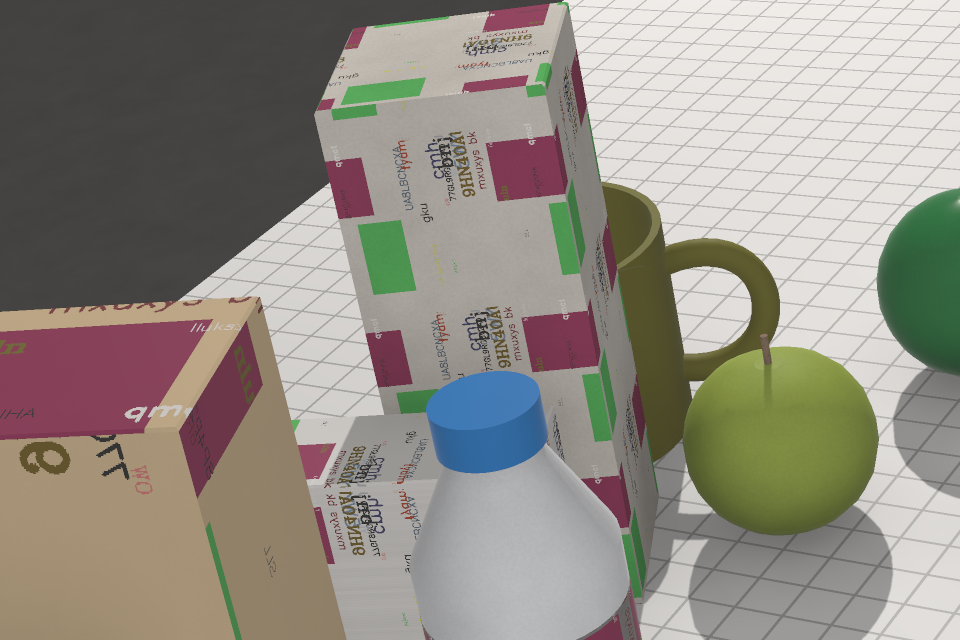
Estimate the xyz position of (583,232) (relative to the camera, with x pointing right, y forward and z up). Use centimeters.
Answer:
(3.2, 85.0, 2.7)

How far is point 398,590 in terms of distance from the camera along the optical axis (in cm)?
83.7

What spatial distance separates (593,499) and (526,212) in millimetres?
127

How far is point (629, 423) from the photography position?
2.954 feet

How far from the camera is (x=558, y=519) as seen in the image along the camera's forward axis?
2.350 ft

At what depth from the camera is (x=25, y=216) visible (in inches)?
125.86

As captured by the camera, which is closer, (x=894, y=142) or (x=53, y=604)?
(x=53, y=604)

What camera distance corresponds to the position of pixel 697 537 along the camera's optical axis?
921mm

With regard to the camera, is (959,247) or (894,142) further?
(894,142)

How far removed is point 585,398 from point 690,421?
57 millimetres

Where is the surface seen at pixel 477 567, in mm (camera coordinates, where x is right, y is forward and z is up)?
(-1, 714, -64)

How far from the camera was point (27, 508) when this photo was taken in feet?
2.049

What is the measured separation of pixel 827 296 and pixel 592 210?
0.208 meters

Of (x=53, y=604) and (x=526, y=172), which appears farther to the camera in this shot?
(x=526, y=172)

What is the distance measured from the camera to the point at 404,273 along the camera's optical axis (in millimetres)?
845

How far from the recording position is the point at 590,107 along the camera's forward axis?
1.256m

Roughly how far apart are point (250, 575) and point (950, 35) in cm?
69.2

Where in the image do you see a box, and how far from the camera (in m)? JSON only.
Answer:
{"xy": [489, 233], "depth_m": 0.834}
